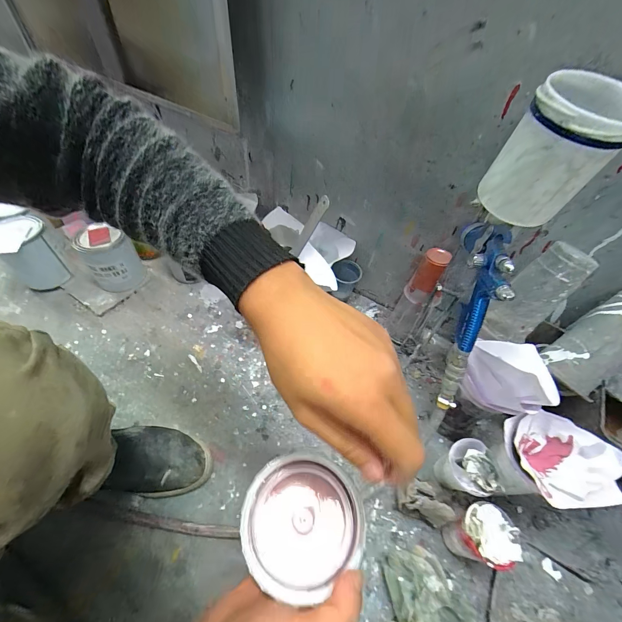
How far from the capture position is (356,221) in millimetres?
649

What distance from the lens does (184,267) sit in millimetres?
231

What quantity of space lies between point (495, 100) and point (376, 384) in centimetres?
45.4

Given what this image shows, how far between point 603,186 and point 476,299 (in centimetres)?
22.7

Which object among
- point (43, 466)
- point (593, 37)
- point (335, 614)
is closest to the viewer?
point (43, 466)

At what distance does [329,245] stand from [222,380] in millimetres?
382

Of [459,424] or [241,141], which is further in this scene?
[241,141]

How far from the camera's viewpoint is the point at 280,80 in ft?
2.261

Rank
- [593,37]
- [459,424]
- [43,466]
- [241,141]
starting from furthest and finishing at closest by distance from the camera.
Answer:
[241,141] > [459,424] > [593,37] > [43,466]

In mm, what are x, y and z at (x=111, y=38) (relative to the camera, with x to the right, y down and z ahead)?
(-350, -478, 522)

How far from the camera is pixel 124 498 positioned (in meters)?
0.478

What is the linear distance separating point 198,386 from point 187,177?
18.74 inches

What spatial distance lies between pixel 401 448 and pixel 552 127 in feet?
0.989

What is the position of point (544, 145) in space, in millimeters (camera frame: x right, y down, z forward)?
(214, -151, 272)

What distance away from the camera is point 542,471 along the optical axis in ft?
1.404

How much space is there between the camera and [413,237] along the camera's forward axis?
591mm

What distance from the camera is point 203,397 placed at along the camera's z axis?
0.587m

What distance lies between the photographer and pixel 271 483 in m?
0.263

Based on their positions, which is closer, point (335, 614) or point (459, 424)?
point (335, 614)

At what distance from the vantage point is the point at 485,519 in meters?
0.414

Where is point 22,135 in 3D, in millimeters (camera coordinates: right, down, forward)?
(-203, -124, 210)

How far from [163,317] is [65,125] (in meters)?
0.522

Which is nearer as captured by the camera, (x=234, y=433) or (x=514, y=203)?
(x=514, y=203)
